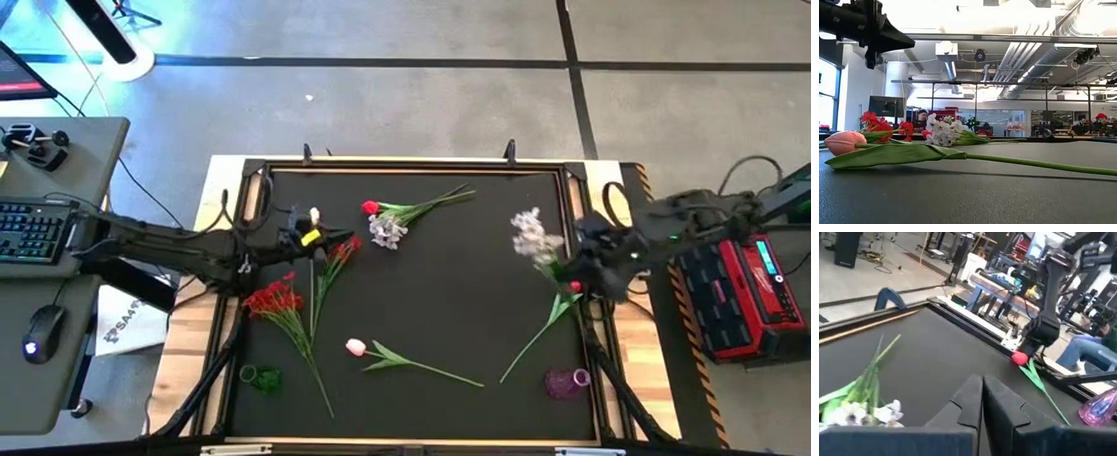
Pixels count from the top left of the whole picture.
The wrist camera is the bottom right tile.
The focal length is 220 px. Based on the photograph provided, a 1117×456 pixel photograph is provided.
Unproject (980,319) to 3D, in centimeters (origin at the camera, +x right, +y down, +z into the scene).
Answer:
(4.9, -9.6, 85.2)

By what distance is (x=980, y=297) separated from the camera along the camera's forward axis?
185.9cm

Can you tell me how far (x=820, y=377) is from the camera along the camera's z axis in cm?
33.2

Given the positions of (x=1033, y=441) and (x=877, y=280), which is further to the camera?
(x=877, y=280)

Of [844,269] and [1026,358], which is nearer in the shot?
[1026,358]

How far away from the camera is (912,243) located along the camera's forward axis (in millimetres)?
5636

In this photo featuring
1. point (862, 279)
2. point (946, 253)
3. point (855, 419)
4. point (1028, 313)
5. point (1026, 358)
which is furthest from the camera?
point (946, 253)

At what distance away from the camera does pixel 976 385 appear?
0.293 ft

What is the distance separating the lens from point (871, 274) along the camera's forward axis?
3.198 meters

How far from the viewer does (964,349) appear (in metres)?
0.603

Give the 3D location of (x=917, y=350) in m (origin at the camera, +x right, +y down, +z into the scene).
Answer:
(-0.119, 0.016, 0.503)

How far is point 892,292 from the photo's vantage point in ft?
2.000

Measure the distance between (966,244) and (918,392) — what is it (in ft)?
15.908

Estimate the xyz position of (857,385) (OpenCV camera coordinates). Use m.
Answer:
(-0.168, 0.064, 0.321)

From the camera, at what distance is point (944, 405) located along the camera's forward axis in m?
0.398

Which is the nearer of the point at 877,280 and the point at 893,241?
the point at 877,280

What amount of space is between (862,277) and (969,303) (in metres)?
1.941

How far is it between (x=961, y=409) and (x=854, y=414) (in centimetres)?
23.9

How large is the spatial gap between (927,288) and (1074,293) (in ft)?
8.395

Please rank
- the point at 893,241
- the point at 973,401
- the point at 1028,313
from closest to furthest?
the point at 973,401, the point at 1028,313, the point at 893,241

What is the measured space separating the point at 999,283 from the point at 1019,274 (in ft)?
0.912

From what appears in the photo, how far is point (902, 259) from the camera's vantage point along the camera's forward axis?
4496mm
